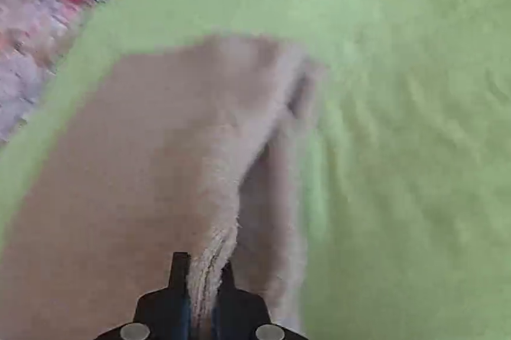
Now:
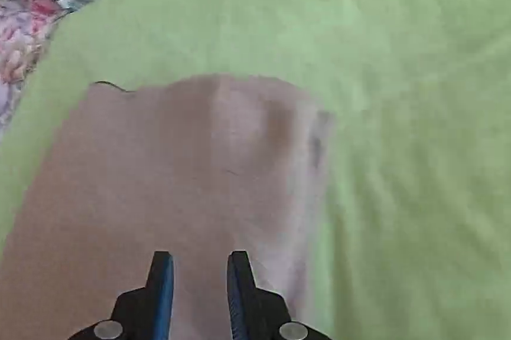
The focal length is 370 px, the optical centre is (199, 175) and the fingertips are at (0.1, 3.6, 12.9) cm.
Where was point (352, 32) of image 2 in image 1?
[349, 4]
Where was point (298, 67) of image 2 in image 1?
[300, 35]
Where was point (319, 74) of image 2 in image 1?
[319, 39]
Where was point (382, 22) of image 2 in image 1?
out of view
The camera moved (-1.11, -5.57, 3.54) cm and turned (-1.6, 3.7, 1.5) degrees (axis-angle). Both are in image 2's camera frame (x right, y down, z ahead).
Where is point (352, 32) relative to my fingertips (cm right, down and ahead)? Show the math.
Same point in image 1: (349, 4)
Lens distortion: too large to triangulate
Depth by eye ≈ 27.4 cm
Right of the camera ≈ 12.9 cm
Down from the camera ≈ -12.0 cm
Offset = (right, down, depth) − fingertips = (12.9, -12.0, 27.4) − (0.1, 3.6, 12.9) = (12.8, -15.6, 14.5) cm
Is that point where the fingertips would close? no
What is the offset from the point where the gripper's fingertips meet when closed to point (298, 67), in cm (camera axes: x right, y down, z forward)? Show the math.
Same point in image 1: (300, 35)
Lens distortion: too large to triangulate
Depth by eye ≈ 29.1 cm
Right of the camera ≈ 8.2 cm
Down from the camera ≈ -9.0 cm
Offset = (right, down, depth) − fingertips = (8.2, -9.0, 29.1) − (0.1, 3.6, 12.9) = (8.1, -12.6, 16.2) cm
Is that point where the fingertips would close? no
